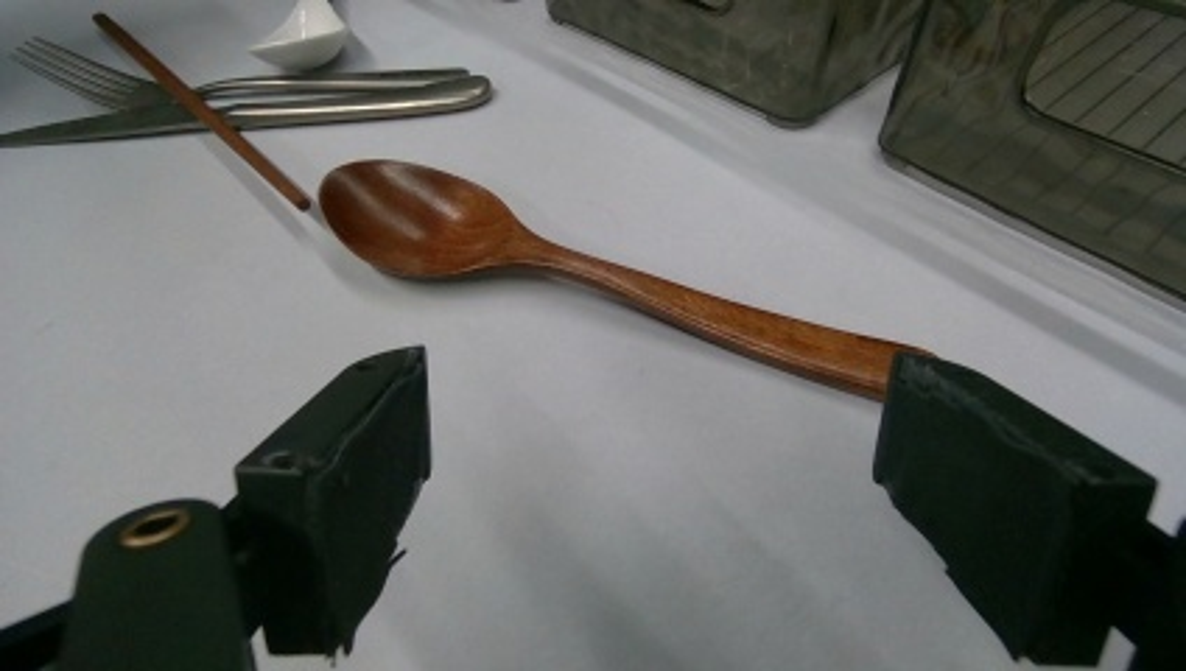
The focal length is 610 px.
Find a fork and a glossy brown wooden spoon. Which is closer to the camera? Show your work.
Fork: at (104, 85), depth ~ 27.0 cm
Glossy brown wooden spoon: at (412, 216), depth ~ 18.1 cm
Comparison: 18.1 < 27.0
Closer to the camera: glossy brown wooden spoon
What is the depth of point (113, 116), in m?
0.262
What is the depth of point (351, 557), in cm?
6.7
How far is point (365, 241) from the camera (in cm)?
18.0
